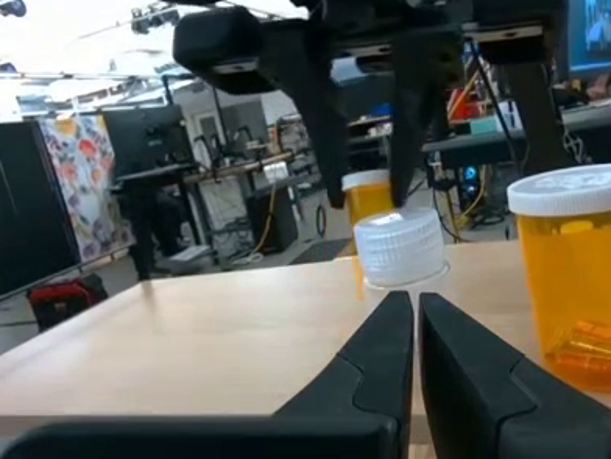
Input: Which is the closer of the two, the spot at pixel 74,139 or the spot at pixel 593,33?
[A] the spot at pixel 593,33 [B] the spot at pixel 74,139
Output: [A]
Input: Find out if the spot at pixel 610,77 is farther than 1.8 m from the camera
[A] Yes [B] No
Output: [B]
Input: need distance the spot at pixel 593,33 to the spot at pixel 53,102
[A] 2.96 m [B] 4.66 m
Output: [B]
